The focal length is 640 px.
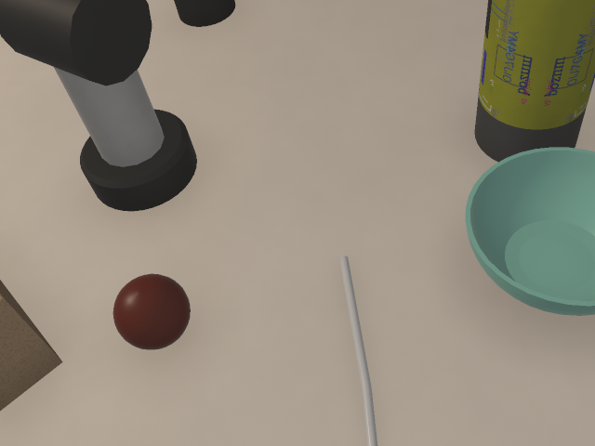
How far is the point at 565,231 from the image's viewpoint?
1.424ft

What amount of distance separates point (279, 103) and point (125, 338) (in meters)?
0.255

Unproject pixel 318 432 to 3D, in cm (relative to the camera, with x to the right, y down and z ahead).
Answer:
(1.2, 12.2, 37.6)

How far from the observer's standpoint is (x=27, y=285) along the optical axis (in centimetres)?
47.4

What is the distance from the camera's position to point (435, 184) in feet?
1.578

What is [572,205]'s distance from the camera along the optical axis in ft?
1.431

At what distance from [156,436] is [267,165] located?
0.738 ft

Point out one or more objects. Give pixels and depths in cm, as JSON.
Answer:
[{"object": "ball", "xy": [152, 311], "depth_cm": 39.2}]

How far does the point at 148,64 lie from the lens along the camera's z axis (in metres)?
0.624

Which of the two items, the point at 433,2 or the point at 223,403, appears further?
the point at 433,2

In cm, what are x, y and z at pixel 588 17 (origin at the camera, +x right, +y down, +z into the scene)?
(17.1, -12.1, 37.9)

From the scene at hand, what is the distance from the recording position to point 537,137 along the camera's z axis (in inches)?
17.83

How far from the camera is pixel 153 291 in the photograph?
0.397 meters

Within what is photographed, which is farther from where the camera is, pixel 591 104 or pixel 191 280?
pixel 591 104

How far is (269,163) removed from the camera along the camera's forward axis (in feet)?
1.699

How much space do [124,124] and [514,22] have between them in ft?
0.883

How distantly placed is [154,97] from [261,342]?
0.921 ft

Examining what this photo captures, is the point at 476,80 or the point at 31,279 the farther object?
the point at 476,80
